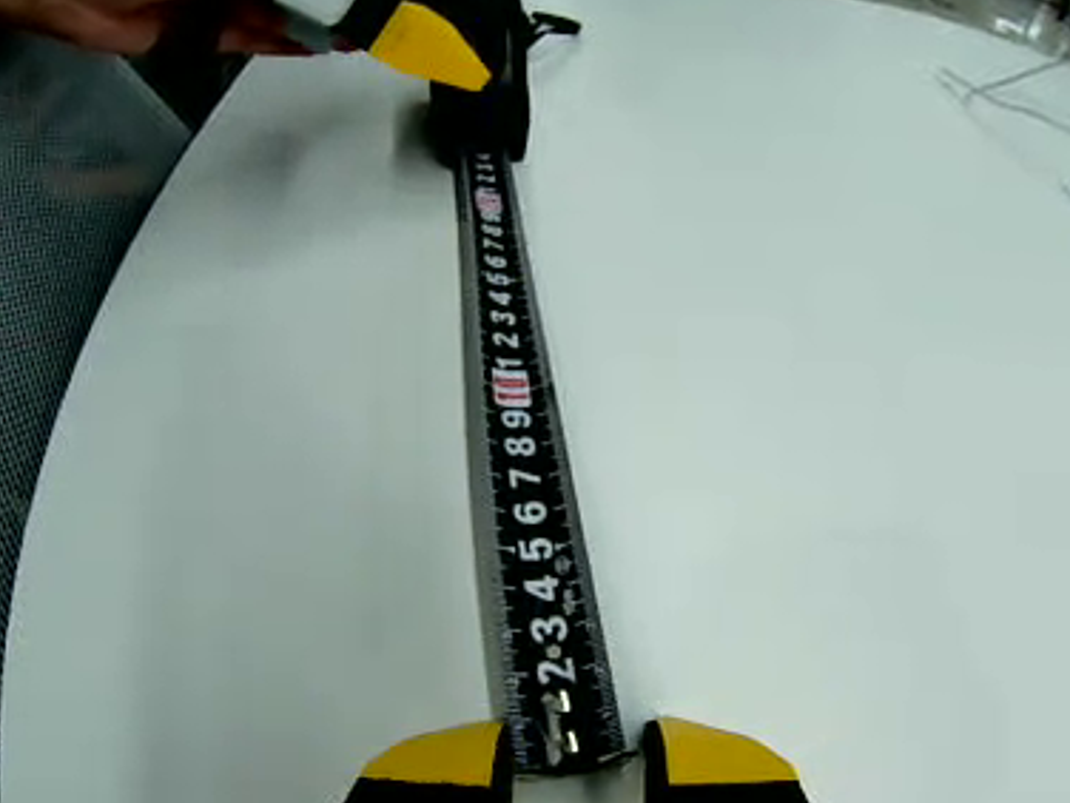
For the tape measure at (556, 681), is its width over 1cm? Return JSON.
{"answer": true}
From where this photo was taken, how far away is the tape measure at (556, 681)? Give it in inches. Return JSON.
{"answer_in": 4.8}
